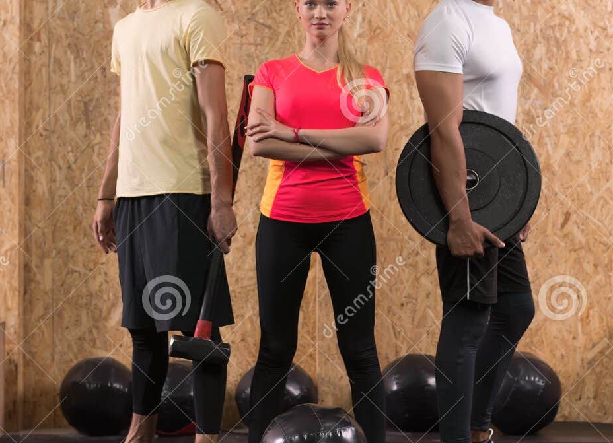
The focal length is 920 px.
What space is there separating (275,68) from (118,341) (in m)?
1.83

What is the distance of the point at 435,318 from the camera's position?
3.77 m

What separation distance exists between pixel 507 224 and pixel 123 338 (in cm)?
191

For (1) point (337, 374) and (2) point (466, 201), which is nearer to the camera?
(2) point (466, 201)

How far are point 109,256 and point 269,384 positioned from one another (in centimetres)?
162

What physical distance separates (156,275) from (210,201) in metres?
0.25

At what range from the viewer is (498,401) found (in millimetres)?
3369

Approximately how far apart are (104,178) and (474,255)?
3.63ft

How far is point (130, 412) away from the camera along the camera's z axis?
349 cm

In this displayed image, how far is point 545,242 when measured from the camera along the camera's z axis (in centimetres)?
378

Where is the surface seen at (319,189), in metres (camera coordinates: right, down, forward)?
(0.03, -0.08, 2.36)

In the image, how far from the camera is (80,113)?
12.6 feet

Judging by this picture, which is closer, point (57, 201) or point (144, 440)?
point (144, 440)

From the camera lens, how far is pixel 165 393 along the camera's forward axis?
135 inches

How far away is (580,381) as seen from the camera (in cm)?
380

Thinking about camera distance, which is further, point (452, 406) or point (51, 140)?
point (51, 140)

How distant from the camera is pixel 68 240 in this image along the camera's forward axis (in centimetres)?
383

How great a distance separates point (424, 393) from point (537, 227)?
87 centimetres

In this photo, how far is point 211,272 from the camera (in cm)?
247

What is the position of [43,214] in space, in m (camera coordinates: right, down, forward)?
(-1.10, -0.03, 3.82)

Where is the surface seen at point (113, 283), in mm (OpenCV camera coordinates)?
(-807, 260, 3833)
